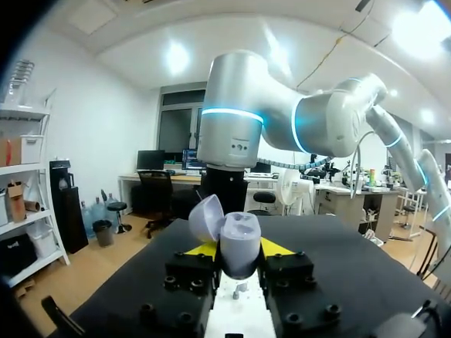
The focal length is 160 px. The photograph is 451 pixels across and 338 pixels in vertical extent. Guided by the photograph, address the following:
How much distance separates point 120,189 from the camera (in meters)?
2.301

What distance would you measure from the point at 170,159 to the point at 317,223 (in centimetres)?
301.9

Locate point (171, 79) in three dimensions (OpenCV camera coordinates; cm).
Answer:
(-102.3, -167.4, 258.1)

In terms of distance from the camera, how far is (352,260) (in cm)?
25.8

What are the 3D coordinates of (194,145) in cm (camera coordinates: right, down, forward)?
(-60.5, -45.6, 308.3)

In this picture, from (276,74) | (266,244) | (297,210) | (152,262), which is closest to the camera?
(266,244)

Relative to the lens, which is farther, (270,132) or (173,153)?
(173,153)

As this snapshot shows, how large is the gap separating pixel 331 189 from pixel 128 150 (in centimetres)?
302.5

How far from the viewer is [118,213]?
1.854 metres

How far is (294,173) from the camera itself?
3.960ft

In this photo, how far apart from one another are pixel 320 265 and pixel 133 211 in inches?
121.09

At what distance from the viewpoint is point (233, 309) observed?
0.584 ft

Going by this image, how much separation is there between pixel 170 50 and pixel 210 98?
2.261m

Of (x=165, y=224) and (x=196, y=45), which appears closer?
(x=196, y=45)

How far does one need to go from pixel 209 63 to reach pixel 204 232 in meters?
2.650

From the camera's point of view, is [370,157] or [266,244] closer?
[266,244]

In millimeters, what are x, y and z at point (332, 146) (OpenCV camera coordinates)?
(146, -34, 188)

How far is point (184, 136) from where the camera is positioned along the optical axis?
3.108 meters

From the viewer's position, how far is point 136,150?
2.724 m

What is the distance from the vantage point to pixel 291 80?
7.794 ft

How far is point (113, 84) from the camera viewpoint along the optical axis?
1.912 metres

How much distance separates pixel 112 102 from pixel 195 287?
2856mm

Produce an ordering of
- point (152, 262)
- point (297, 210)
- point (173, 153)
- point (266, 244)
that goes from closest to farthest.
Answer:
point (266, 244), point (152, 262), point (297, 210), point (173, 153)
